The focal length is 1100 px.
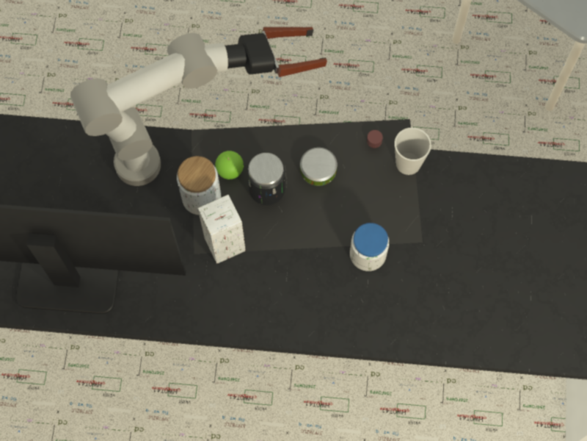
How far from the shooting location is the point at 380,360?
7.918ft

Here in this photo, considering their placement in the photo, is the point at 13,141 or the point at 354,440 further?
the point at 354,440

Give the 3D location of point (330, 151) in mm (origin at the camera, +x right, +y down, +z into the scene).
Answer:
(86, -159, 2536)

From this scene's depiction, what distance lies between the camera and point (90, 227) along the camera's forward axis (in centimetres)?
214.4

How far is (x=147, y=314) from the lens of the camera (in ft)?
7.981

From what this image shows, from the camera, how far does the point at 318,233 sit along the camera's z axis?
2499mm

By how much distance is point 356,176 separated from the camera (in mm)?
2549

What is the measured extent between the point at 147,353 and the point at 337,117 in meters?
0.968

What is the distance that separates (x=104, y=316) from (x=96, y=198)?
282 millimetres

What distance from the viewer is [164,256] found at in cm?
227.6

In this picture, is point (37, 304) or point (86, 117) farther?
point (37, 304)

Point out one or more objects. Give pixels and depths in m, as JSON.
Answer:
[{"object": "cap", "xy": [374, 139], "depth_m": 2.556}, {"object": "jar", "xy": [369, 247], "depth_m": 2.377}]

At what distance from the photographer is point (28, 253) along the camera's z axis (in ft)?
7.658

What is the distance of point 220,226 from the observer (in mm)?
2305

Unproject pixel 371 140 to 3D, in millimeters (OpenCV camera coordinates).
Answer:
(182, -187, 2556)

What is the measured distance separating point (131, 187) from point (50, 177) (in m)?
0.191

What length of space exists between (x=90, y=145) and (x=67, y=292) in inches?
14.33

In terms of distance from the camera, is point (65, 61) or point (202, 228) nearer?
point (202, 228)
